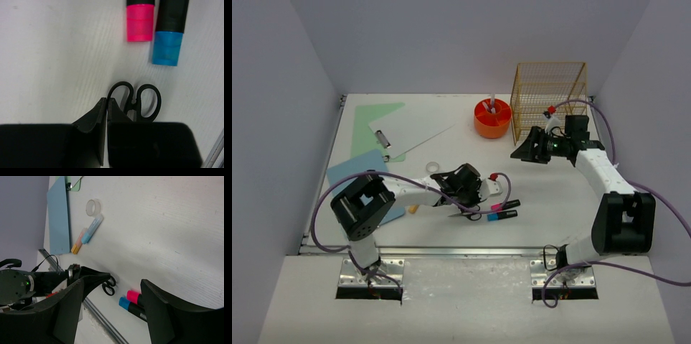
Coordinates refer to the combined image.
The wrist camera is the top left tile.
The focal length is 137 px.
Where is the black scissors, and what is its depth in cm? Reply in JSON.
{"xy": [134, 105], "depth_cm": 15.3}
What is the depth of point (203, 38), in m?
0.140
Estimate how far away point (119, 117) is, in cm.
8.9
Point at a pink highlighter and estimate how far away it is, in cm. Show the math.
Location: (140, 22)
Edges: (126, 20), (153, 20)
Span in pixels = 153 − 126 = 27 px
True span ≈ 2.6 cm
Depth = focal length × true span / span in pixels = 137 × 2.6 / 27 = 13.2 cm
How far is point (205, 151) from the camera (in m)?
0.174
